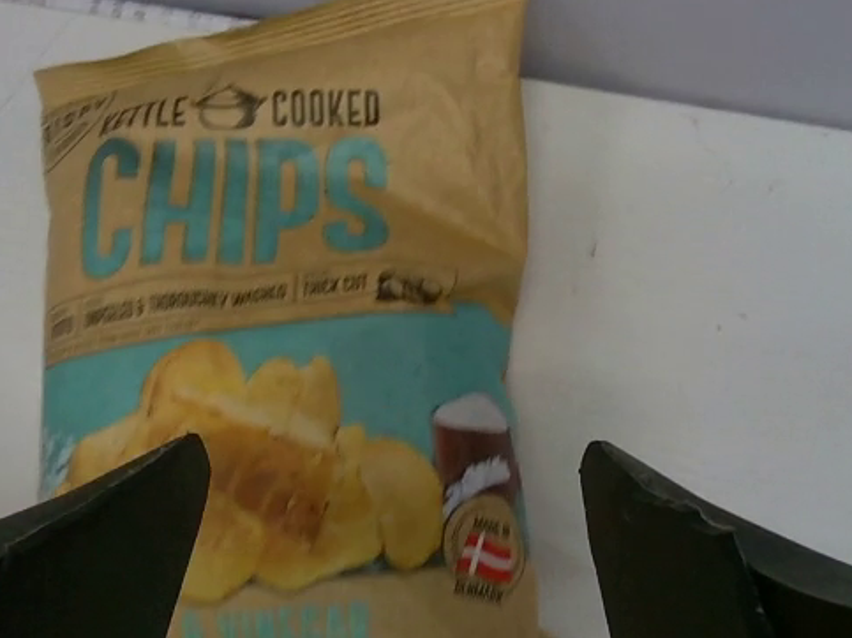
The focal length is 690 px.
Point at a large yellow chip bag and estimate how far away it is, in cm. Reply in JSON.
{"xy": [290, 194], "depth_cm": 23.5}
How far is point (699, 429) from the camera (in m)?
0.267
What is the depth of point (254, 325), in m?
0.213
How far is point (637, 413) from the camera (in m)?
0.271
